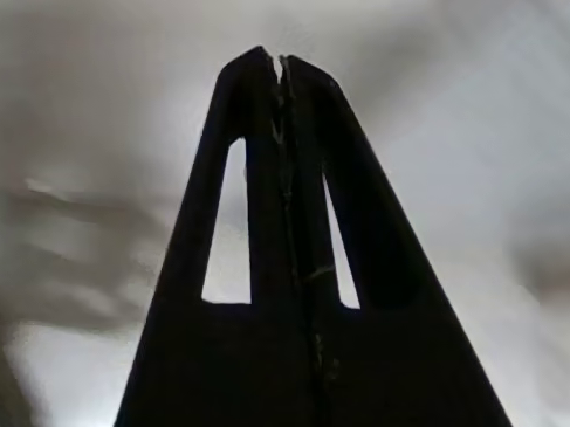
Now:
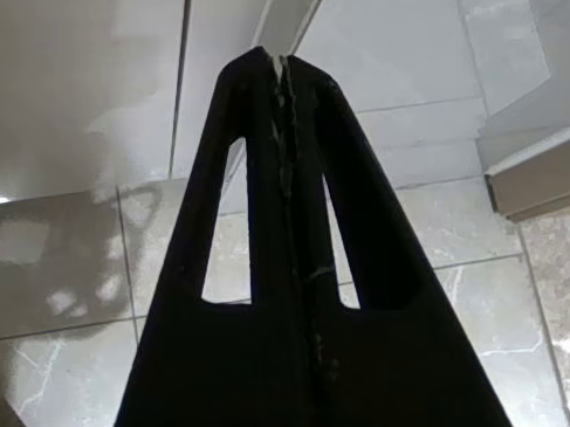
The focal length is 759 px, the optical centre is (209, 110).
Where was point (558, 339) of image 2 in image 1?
[553, 412]
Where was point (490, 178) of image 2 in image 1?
[515, 247]
